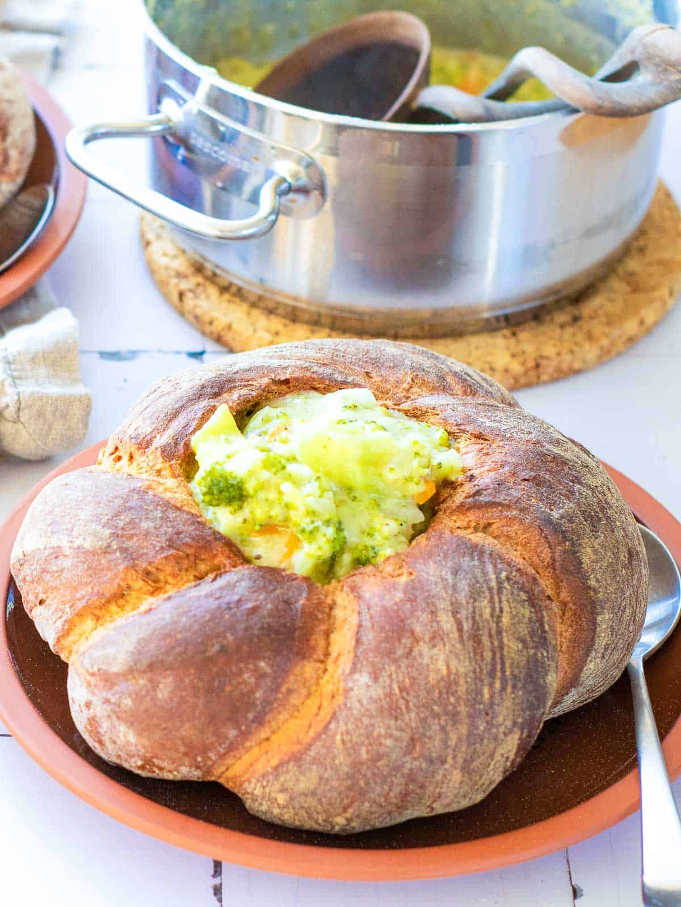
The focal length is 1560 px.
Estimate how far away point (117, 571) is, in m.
0.473
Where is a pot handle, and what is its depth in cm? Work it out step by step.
Pixel: (165, 203)
Opposite edges: (66, 142), (276, 217)
Size in pixels = sqrt((276 - 66)^2 + (217 - 142)^2) = 223 px
Physical size: about 8.8 cm
Distance = focal length * physical size / size in pixels = 1560 * 8.8 / 223 = 61.6 cm
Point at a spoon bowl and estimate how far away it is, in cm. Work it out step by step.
Pixel: (357, 67)
Opposite edges: (257, 90), (429, 51)
Size in pixels = sqrt((429 - 257)^2 + (90 - 51)^2) = 176 px
Physical size: about 8.5 cm
Distance = focal length * physical size / size in pixels = 1560 * 8.5 / 176 = 75.3 cm
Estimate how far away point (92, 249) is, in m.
0.751
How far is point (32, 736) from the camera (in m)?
0.482
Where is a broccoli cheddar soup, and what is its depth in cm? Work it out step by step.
Pixel: (320, 480)
Opposite edges: (190, 485), (459, 474)
Size in pixels = sqrt((459 - 190)^2 + (485 - 474)^2) = 269 px
Physical size: about 8.4 cm
Distance = focal length * physical size / size in pixels = 1560 * 8.4 / 269 = 48.7 cm
